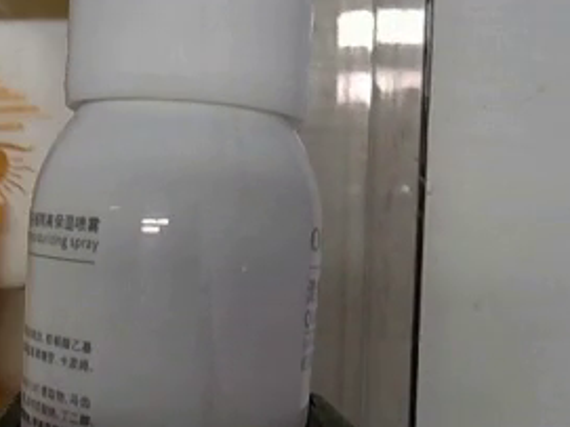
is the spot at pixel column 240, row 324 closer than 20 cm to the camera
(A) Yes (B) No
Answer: (A)
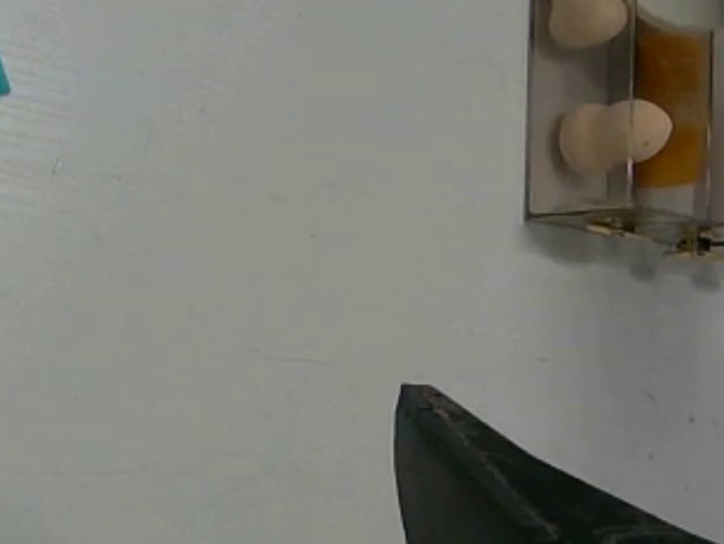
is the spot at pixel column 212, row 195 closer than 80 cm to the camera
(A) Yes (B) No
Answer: (A)
